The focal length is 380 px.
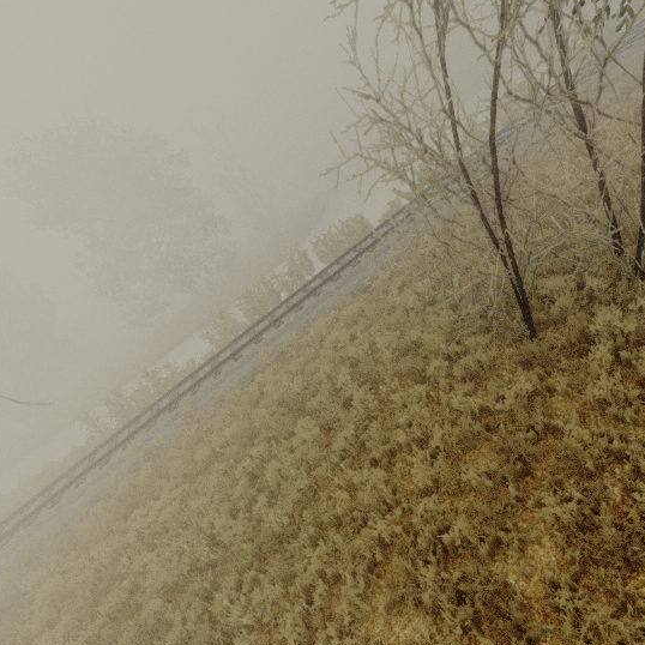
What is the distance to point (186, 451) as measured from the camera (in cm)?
1101

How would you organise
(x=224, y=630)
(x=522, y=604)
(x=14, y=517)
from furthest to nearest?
(x=14, y=517) > (x=224, y=630) > (x=522, y=604)

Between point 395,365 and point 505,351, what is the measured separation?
2304 millimetres

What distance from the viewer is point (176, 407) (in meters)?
14.2

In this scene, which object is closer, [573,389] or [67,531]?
[573,389]

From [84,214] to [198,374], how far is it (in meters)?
22.2

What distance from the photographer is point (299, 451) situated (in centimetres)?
827

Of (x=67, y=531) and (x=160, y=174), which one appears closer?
(x=67, y=531)

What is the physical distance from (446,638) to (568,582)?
4.47ft

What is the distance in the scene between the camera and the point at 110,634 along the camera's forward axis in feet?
22.3

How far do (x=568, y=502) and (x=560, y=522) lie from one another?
0.33 metres

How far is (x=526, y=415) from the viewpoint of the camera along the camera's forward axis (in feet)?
17.9

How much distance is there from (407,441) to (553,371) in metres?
2.73

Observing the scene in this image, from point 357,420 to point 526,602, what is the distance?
13.0 ft

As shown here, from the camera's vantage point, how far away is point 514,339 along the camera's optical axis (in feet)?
23.8

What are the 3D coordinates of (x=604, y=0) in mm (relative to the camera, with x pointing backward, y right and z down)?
(-4765, 3520, -4003)

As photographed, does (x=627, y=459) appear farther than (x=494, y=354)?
No

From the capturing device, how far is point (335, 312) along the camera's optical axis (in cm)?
1323

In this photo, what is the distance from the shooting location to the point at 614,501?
424 centimetres

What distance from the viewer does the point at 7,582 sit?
10.8 m

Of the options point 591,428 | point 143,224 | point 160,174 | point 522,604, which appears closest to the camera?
point 522,604
